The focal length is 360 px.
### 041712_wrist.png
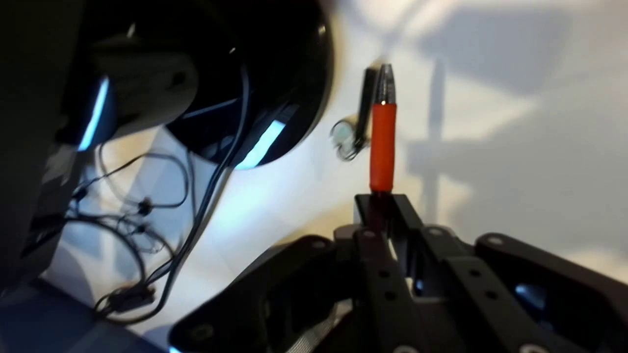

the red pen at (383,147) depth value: 16.4 cm
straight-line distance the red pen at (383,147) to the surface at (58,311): 59.4 cm
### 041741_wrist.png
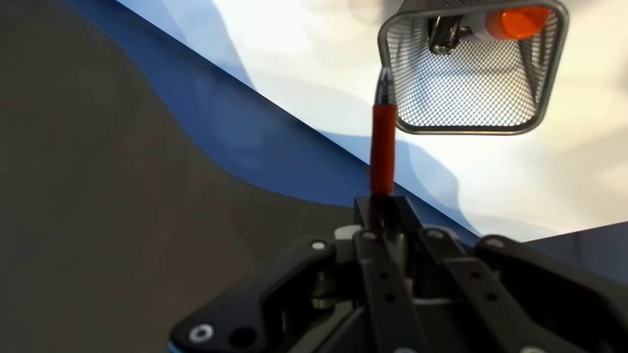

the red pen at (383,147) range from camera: 15.8 cm
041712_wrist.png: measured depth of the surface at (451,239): 12.4 cm
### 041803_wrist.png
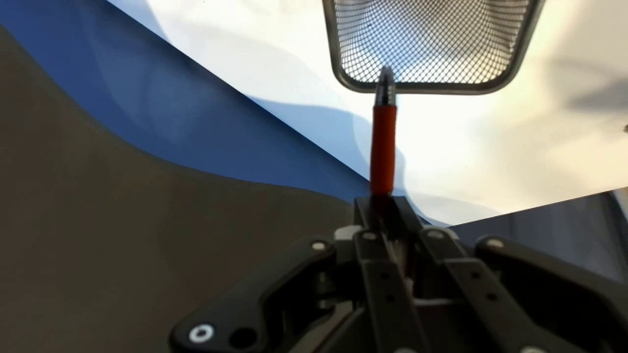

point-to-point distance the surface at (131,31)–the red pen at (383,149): 31.4 cm
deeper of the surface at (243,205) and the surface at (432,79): the surface at (243,205)
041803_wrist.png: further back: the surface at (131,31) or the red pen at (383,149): the surface at (131,31)
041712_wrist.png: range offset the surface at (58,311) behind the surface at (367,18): 25.3 cm
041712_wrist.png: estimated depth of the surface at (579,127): 25.9 cm
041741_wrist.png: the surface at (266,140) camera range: 44.8 cm
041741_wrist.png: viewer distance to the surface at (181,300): 29.5 cm
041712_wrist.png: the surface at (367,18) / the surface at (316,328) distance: 24.1 cm
